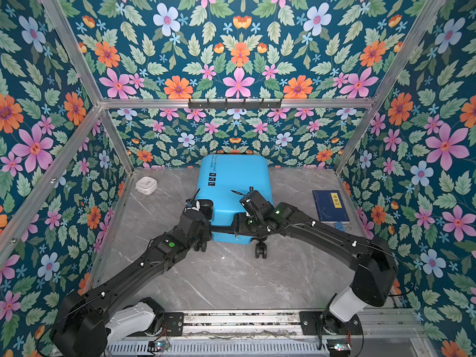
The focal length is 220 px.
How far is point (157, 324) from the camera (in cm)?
65.4
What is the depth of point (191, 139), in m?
1.111
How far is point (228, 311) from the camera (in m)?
0.785
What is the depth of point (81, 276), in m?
0.859
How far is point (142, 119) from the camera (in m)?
1.015
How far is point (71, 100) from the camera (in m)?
0.801
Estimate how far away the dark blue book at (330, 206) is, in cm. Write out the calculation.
Opposite edges: (317, 210), (343, 203)
Real size: about 13.5 cm
Size in pixels = sqrt((343 - 317)^2 + (210 - 203)^2) = 27 px
Depth = focal length * real size / size in pixels = 220 * 13.5 / 27 = 110.0 cm
